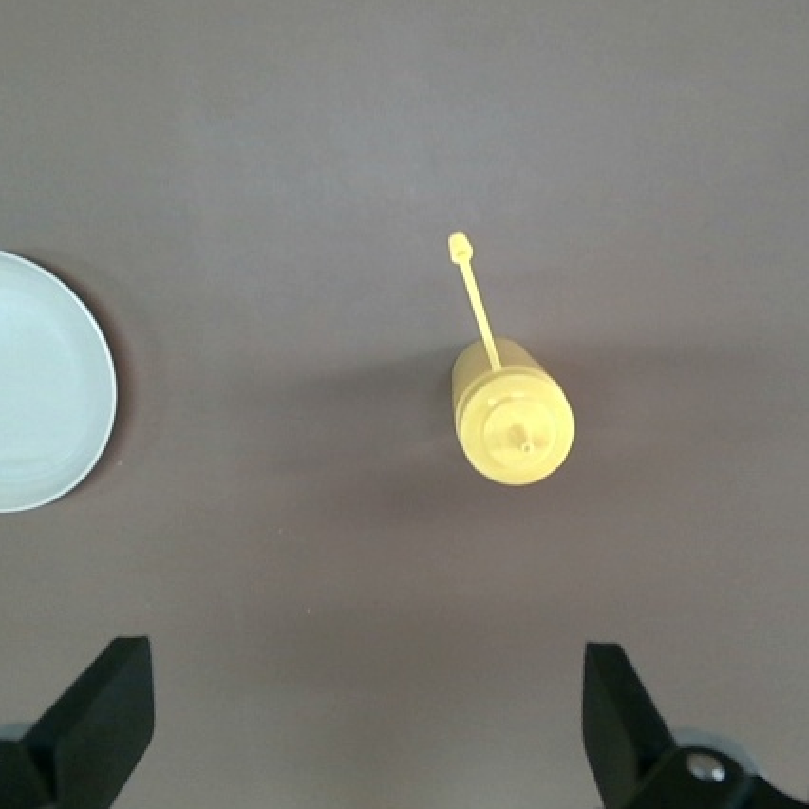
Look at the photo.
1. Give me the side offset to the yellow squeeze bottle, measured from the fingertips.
right by 60 mm
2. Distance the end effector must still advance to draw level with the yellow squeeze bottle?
roughly 220 mm
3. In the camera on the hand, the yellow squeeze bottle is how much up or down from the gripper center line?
up by 26 mm
